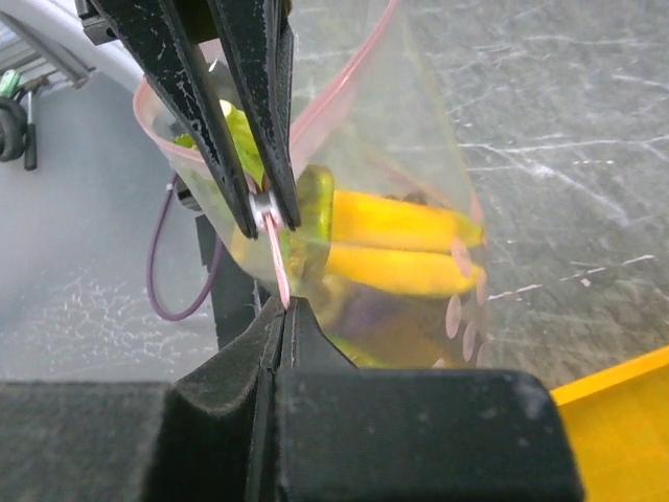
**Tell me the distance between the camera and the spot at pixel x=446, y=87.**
21.0 in

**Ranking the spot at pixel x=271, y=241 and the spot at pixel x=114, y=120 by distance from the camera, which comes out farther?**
The spot at pixel x=114, y=120

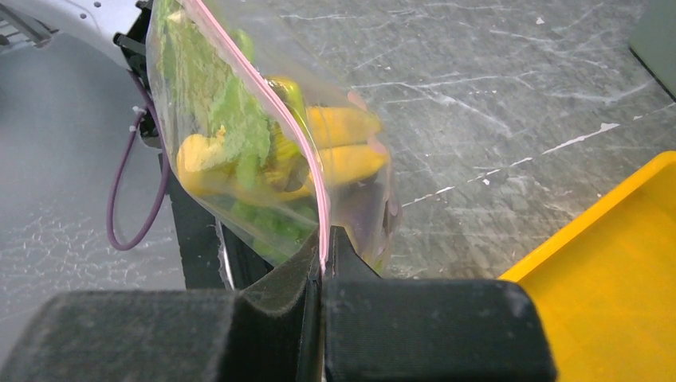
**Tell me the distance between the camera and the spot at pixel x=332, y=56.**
19.7 in

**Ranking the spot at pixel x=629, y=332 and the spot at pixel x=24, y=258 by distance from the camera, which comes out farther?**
The spot at pixel x=24, y=258

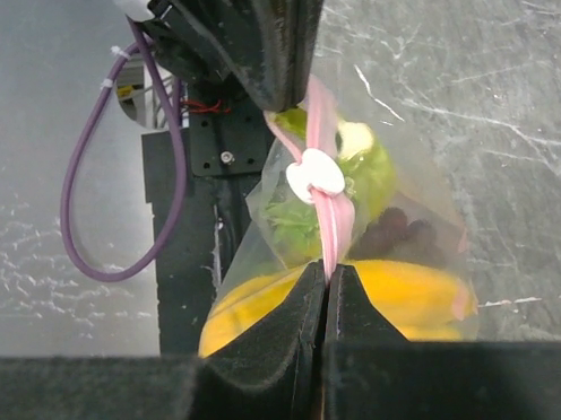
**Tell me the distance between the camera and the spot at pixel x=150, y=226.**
18.1 in

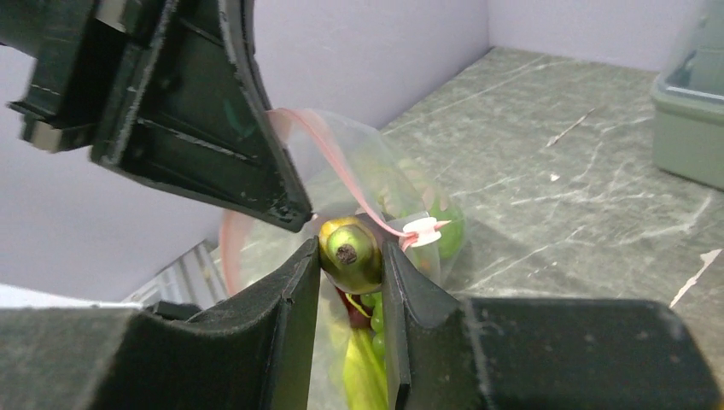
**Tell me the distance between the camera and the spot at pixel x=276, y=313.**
3.0 in

